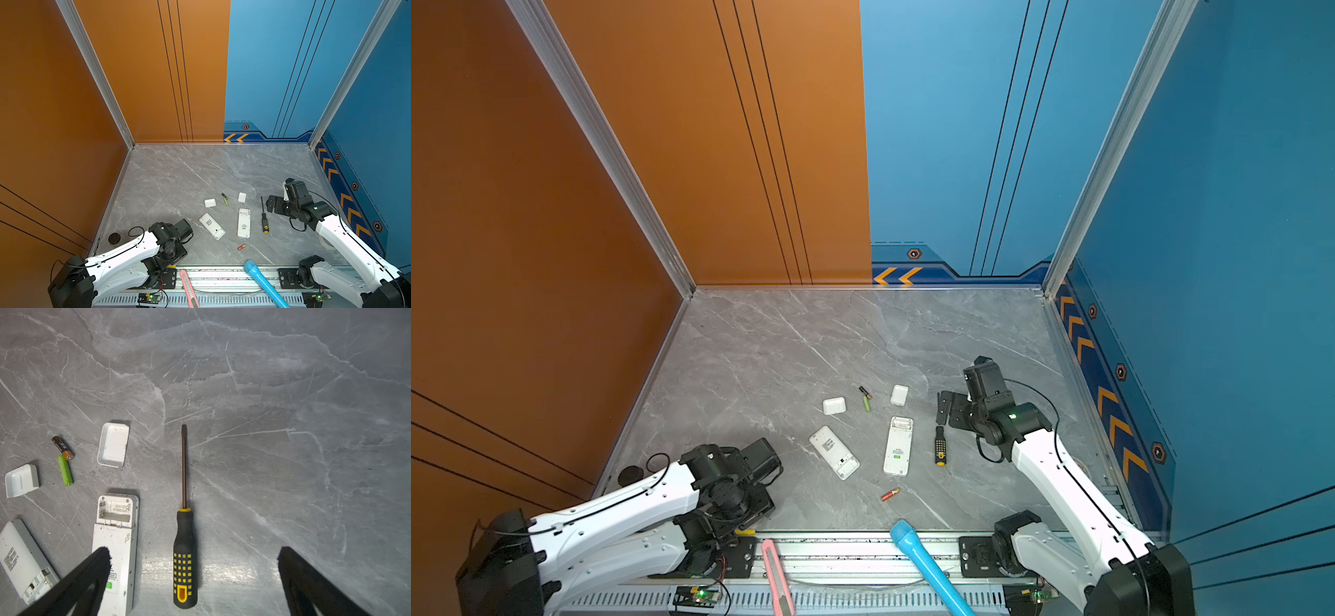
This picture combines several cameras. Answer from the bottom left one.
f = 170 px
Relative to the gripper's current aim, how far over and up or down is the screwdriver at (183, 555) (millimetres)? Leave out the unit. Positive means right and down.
[-8, 83]

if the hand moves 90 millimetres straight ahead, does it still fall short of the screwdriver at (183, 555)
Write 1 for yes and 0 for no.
0

